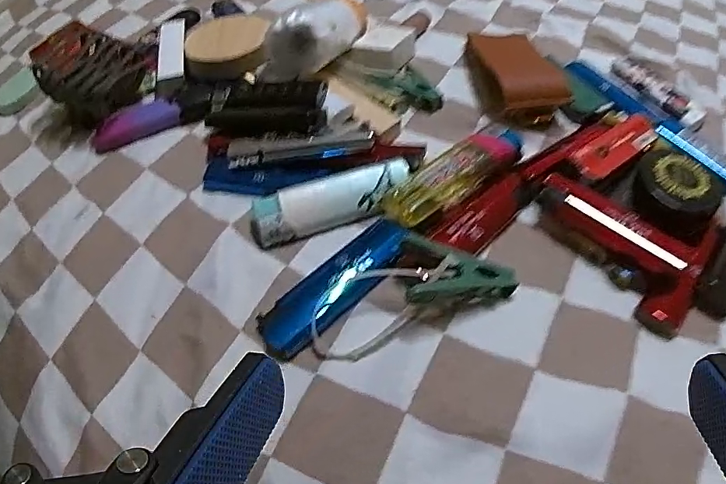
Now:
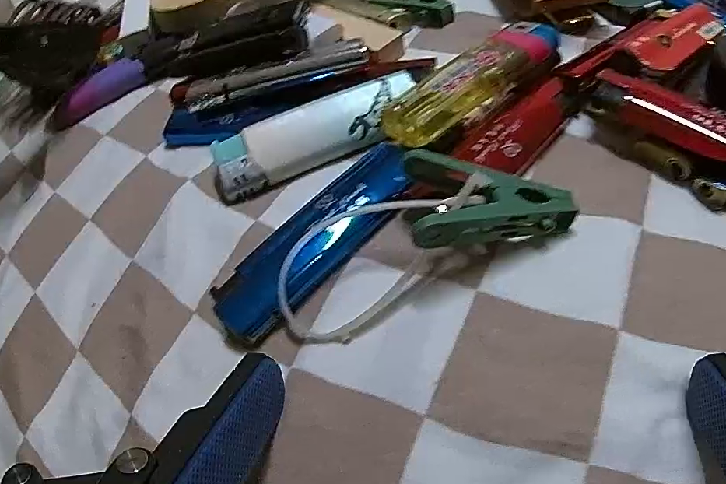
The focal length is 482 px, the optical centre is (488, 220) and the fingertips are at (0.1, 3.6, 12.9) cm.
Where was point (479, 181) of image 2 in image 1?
[451, 261]
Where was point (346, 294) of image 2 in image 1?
[355, 327]
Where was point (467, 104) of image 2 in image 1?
[447, 194]
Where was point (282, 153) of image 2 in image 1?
[308, 215]
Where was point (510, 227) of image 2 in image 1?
[469, 294]
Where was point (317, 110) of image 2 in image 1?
[334, 184]
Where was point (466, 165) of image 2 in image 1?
[442, 248]
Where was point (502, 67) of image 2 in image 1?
[475, 167]
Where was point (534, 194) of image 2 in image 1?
[487, 271]
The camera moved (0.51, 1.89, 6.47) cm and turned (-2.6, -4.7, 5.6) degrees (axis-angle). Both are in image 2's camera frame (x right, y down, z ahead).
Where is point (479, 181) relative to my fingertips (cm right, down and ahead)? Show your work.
Match in image 1: (451, 261)
Lens distortion: small
Corrected for the turn = (451, 261) rotated by (2.6, 4.7, -5.6) degrees = (494, 240)
Shift in y = 240 - 181 = 59 px
Pixels from centre = 240 - 220 = 20 px
Depth = (focal length * move down - pixels from centre * move ahead) / shift = (482 * 1.89 - 20 * 6.47) / 59 = (910.98 - 129.4) / 59 = 781.58 / 59 = 13.2 cm
Right of the camera = (x - centre x) * depth / focal length = (479 - 488) * 13.2 / 482 = -0.2 cm
Down from the camera = (y - centre y) * depth / focal length = (181 - 220) * 13.2 / 482 = -1.1 cm
Offset = (right, down, depth) - fingertips = (-0.2, -1.1, 13.2) - (0.1, 3.6, 12.9) = (-0.3, -4.7, 0.3) cm
If I closed now, would that point be between the fingertips? no
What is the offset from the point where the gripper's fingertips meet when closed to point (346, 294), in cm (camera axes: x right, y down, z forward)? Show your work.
Match in image 1: (355, 327)
Lens distortion: small
Corrected for the turn = (355, 327) rotated by (2.6, 4.7, -5.6) degrees = (407, 313)
Shift in x = 407 - 346 = 61 px
Pixels from centre = 407 - 488 = -81 px
Depth = (focal length * move right - pixels from centre * move ahead) / shift = (482 * 0.51 - (-81) * 6.47) / 61 = (245.82 - (-524.07)) / 61 = 769.89 / 61 = 12.6 cm
Right of the camera ≈ -3.9 cm
Down from the camera ≈ 2.0 cm
Offset = (right, down, depth) - fingertips = (-3.9, 2.0, 12.6) - (0.1, 3.6, 12.9) = (-4.0, -1.6, -0.3) cm
If I closed now, would that point be between the fingertips? maybe
